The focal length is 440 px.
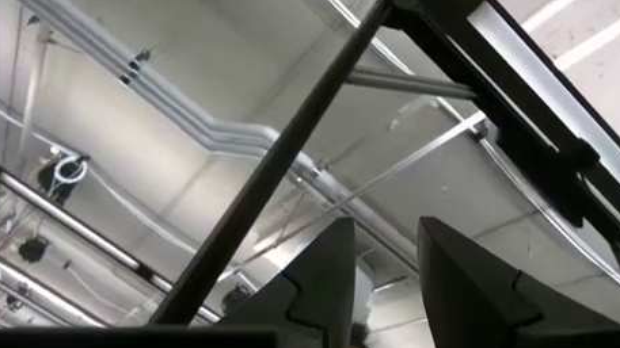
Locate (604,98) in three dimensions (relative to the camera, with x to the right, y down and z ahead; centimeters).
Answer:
(133.2, -34.2, 185.5)

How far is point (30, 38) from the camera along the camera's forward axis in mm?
3163

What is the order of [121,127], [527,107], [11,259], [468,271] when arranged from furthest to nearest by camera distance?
[11,259], [121,127], [527,107], [468,271]

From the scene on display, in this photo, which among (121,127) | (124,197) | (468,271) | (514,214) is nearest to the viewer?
(468,271)

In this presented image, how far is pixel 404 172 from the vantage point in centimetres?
277.7

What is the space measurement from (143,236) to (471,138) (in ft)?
11.657

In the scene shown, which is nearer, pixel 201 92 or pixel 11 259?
pixel 201 92

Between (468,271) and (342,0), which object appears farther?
(342,0)

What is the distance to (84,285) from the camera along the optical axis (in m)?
5.728

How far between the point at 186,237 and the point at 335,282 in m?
4.596

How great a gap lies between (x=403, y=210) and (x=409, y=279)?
0.732 m

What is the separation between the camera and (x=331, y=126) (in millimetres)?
2652

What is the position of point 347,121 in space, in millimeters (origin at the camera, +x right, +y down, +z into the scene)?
(229, -311, 2573)

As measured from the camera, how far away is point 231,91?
113.38 inches

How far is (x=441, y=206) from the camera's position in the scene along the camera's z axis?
286.0cm

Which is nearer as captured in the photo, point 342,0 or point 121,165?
point 342,0

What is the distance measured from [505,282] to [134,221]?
15.780ft

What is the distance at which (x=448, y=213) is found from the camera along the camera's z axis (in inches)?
113.45

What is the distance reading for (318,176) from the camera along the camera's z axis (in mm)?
2904

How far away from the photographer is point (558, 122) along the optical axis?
77.5 centimetres

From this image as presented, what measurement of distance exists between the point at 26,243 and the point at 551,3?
5776 millimetres

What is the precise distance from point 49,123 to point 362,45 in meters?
4.053

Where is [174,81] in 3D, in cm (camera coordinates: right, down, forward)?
(-88.7, -61.3, 298.9)
